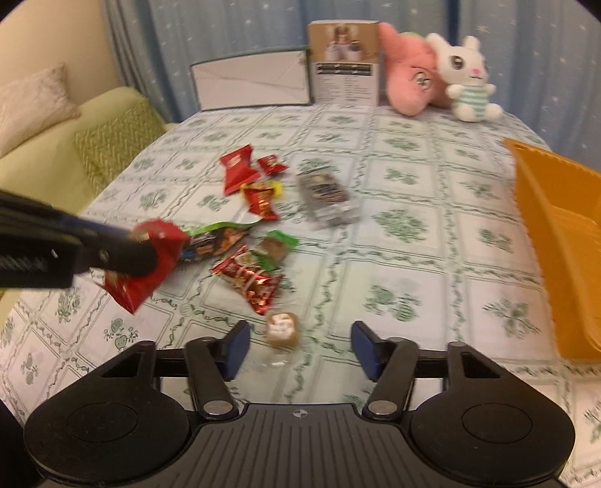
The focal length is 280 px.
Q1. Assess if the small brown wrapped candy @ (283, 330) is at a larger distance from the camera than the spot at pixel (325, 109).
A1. nope

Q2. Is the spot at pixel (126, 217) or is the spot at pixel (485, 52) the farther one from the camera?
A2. the spot at pixel (485, 52)

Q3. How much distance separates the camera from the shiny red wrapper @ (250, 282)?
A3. 0.204 metres

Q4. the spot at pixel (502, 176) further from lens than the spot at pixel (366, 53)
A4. nope

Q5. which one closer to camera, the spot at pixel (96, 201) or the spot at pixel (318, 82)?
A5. the spot at pixel (96, 201)

